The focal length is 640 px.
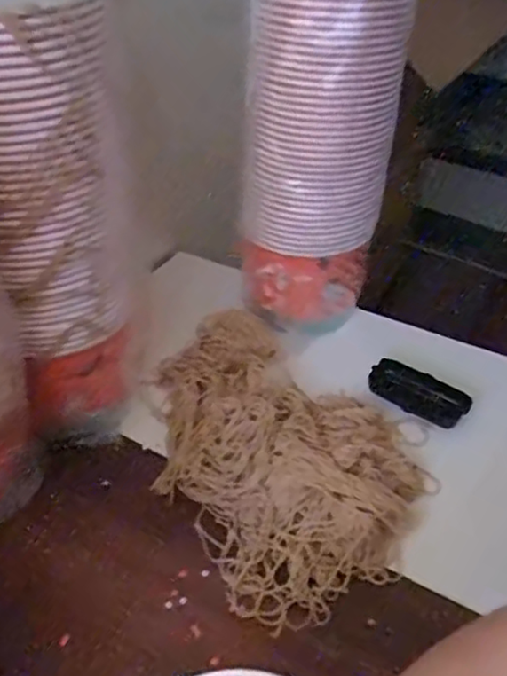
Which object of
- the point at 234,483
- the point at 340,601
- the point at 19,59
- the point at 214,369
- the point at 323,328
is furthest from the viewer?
the point at 323,328

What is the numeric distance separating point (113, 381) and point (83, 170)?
25.0 cm

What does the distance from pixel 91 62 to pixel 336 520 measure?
427 millimetres

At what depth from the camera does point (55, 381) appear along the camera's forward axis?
2.032 ft

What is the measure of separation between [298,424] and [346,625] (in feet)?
0.614

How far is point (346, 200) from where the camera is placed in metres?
0.758

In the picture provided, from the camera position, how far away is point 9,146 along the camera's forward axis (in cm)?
47.0

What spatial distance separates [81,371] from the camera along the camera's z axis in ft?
2.127

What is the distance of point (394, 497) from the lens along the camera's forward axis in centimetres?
60.8

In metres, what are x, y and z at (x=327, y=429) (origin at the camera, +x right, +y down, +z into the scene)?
(0.075, 0.093, 0.667)

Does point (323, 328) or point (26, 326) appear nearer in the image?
point (26, 326)

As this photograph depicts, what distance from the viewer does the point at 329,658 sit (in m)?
0.534

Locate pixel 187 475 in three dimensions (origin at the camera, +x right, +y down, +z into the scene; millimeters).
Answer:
(-64, 134, 632)

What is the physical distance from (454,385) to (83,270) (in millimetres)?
440

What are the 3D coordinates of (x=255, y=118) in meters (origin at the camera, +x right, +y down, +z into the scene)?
(0.002, -0.241, 0.694)

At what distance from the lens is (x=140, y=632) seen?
21.62 inches

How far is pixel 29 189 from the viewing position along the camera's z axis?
1.630 feet

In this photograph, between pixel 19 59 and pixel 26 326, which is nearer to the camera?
pixel 19 59

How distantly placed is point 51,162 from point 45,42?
94mm

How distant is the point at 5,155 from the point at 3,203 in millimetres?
41

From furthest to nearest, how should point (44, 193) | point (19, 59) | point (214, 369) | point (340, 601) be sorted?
point (214, 369) > point (340, 601) > point (44, 193) > point (19, 59)

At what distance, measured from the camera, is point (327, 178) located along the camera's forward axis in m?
0.737

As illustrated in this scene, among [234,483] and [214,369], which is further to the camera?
[214,369]
